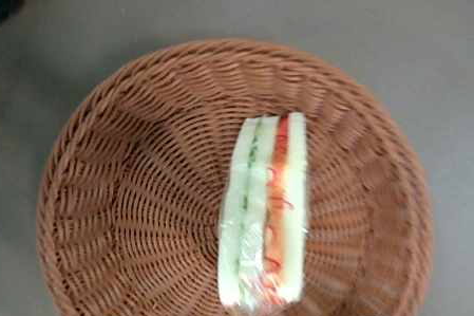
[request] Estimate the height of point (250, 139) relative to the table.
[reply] Point (250, 139) is 0.047 m above the table.
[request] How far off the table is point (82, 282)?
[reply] Measured up from the table, point (82, 282) is at 0.040 m.
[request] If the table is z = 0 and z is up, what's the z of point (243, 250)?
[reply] Measured up from the table, point (243, 250) is at 0.116 m.
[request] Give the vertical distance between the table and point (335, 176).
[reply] Point (335, 176) is 0.016 m above the table.
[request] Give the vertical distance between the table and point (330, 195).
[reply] Relative to the table, the height of point (330, 195) is 0.017 m.
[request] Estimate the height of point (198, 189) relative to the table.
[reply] Point (198, 189) is 0.015 m above the table.
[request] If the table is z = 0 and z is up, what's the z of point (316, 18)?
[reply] Point (316, 18) is 0.000 m above the table.
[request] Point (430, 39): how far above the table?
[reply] Point (430, 39) is 0.000 m above the table.
